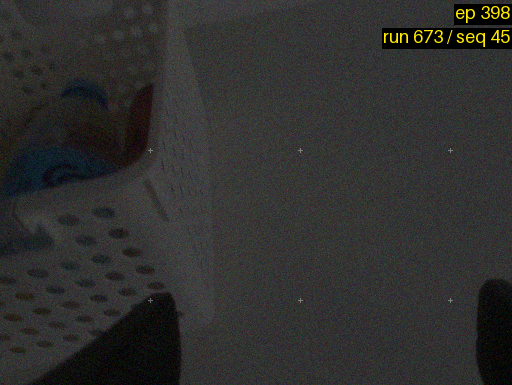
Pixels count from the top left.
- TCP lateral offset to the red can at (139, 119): left 13.9 cm
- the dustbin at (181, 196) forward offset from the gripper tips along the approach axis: 14.3 cm
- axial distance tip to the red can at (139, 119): 27.5 cm
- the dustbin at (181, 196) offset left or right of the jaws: left 7.6 cm
